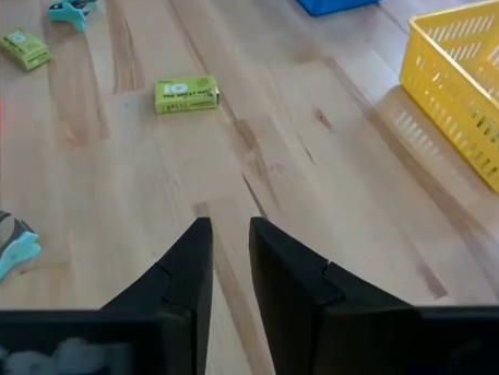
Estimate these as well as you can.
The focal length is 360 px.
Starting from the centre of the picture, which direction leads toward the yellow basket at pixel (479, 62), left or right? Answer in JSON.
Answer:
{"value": "right"}
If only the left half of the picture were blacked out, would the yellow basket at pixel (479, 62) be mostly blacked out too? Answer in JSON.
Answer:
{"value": "no"}
